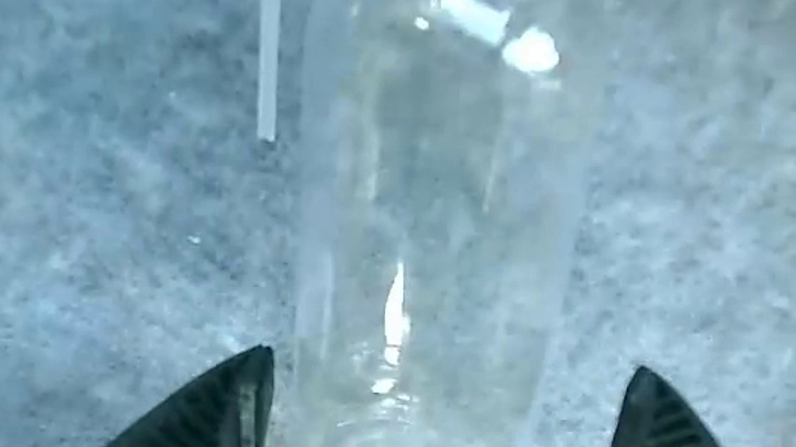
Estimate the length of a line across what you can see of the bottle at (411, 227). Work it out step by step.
Real span ~ 5.3 cm
Opposite edges: (300, 225), (574, 232)
Span in the image = sqrt((574 - 300)**2 + (232 - 225)**2) = 274 px
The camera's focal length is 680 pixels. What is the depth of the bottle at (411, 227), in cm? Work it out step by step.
Depth = focal length * real span / span in the image = 680 * 5.3 / 274 = 13.2 cm
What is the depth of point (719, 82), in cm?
12.2
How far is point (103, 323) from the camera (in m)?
0.136
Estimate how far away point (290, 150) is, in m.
0.125
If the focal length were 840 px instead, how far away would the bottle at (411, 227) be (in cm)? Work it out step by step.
Depth = focal length * real span / span in the image = 840 * 5.3 / 274 = 16.2 cm
